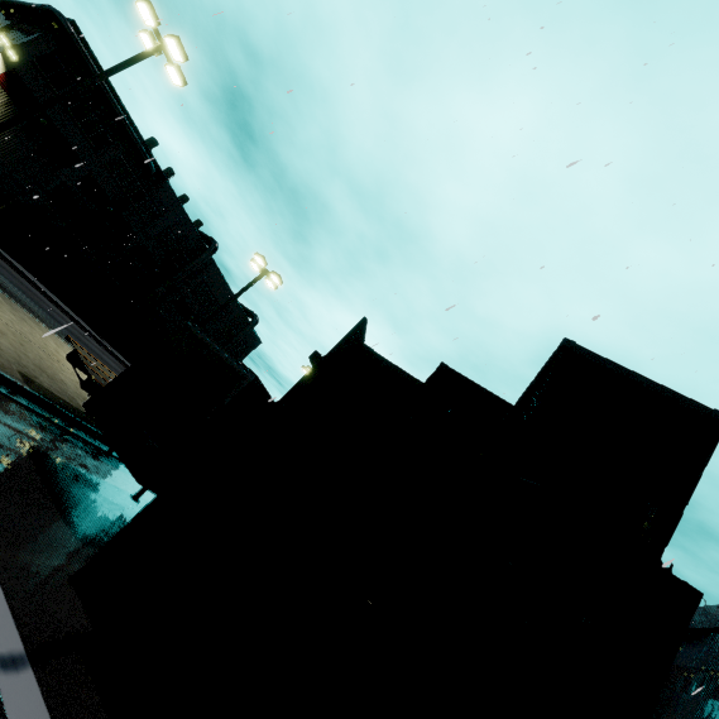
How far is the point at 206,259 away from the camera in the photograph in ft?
147

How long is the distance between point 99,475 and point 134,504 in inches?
47.1

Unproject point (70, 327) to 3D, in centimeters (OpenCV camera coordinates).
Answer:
(-2150, -242, 2923)

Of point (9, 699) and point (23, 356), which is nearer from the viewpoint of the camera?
point (9, 699)

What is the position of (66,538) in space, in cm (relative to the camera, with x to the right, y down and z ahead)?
(-481, 292, 660)

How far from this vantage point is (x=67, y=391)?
12.9 meters

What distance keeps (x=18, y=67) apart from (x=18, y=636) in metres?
39.1

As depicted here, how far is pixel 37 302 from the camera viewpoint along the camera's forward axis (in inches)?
1010

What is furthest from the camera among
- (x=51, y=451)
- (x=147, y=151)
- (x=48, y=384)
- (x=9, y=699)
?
(x=147, y=151)

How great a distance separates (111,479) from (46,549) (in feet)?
16.9

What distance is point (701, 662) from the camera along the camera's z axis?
15765 mm

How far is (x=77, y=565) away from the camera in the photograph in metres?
6.28

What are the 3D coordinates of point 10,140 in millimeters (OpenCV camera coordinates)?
(-26323, -16561, 28972)

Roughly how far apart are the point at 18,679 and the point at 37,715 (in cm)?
39

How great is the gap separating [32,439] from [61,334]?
60.8 feet

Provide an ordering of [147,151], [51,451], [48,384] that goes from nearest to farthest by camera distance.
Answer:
[51,451]
[48,384]
[147,151]

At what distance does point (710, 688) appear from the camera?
572 inches

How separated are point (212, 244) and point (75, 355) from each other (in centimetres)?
3784

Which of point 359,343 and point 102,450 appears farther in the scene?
point 102,450

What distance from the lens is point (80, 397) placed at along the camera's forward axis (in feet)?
44.7

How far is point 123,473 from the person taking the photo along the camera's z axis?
1194cm

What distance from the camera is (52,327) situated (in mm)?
22502

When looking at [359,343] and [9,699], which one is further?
[359,343]
